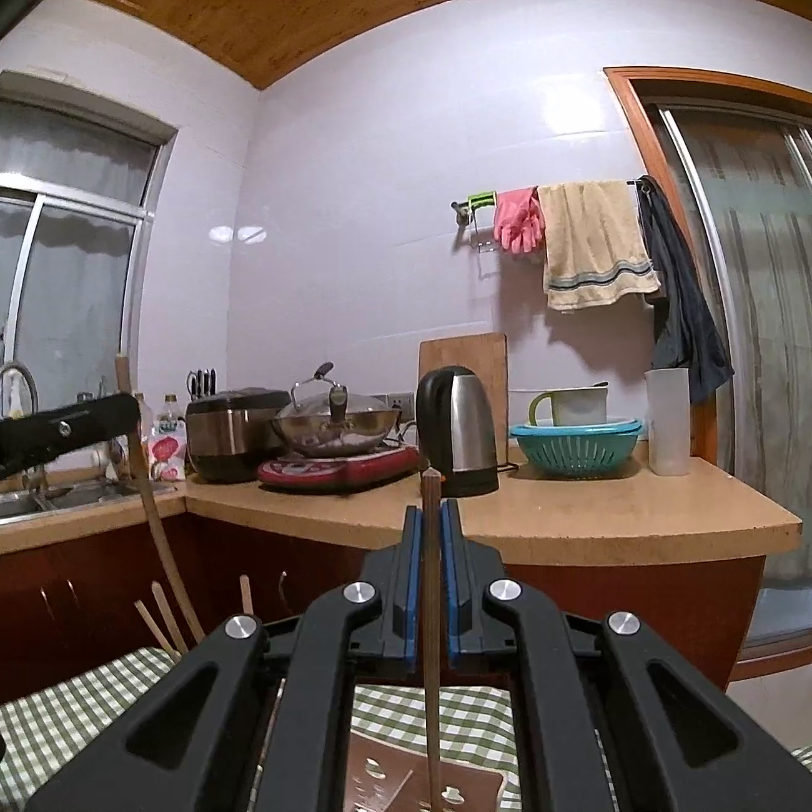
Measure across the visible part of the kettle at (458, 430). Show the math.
True size ≈ 13.8 cm
Edge pixels: (418, 437), (492, 425)
Size in the image = √((492 - 418)² + (437 - 425)²) = 75 px
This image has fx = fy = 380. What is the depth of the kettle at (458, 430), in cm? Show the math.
Distance = focal length × true size / size in the image = 380 × 13.8 / 75 = 69.9 cm
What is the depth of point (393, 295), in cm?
114.9
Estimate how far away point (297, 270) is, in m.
1.310
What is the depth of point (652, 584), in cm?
38.7
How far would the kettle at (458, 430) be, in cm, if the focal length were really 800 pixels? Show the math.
Distance = focal length × true size / size in the image = 800 × 13.8 / 75 = 147.2 cm
